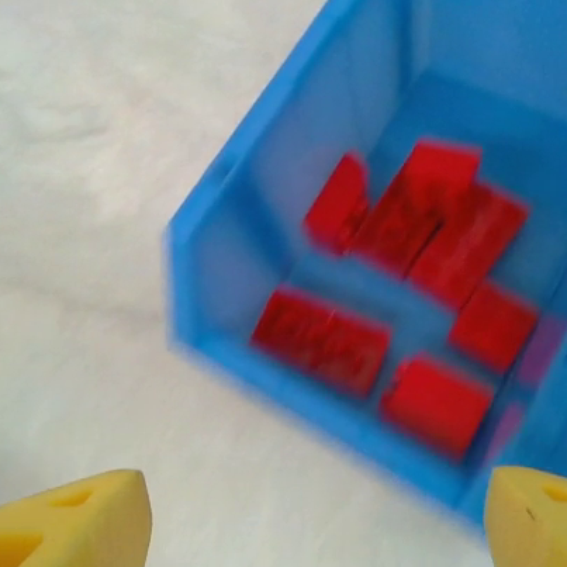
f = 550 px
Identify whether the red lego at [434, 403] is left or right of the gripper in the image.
right
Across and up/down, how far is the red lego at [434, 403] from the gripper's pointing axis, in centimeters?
5.4 cm right; 8.1 cm down
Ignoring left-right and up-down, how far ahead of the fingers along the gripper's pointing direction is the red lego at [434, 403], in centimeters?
13.0 cm
